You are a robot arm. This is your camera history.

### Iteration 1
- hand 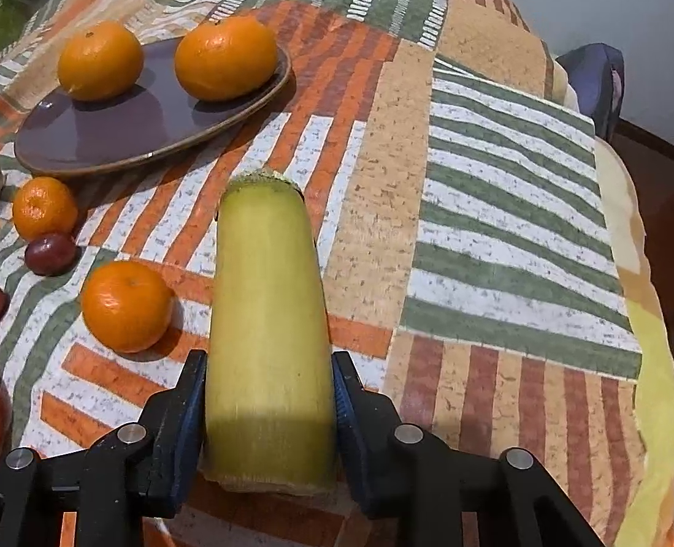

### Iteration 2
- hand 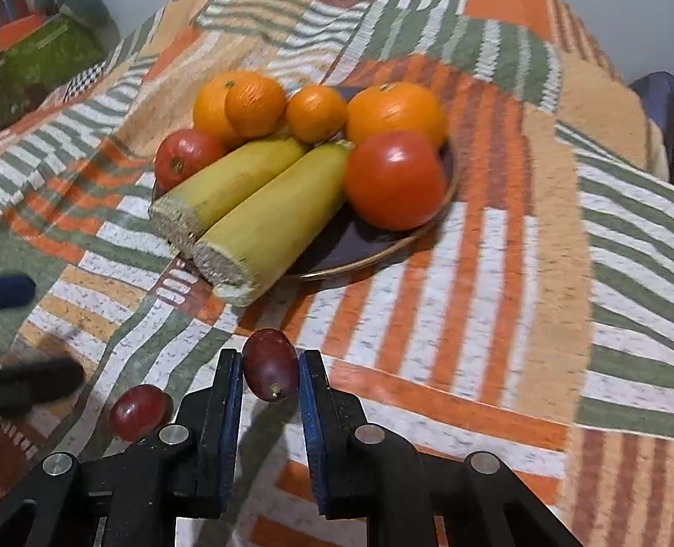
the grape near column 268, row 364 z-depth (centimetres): 11.3
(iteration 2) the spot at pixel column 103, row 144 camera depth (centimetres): 25.8
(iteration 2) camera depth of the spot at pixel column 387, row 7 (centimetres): 35.8
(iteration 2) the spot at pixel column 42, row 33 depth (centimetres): 87.5
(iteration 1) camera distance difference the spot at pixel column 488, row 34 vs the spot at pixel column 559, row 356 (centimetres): 16.2
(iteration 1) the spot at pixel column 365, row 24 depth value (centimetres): 29.0
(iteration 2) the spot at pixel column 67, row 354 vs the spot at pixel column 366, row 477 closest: spot at pixel column 366, row 477
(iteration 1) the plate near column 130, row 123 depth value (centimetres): 20.0
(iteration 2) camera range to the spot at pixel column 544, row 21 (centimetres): 34.0
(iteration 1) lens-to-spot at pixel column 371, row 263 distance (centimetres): 15.4
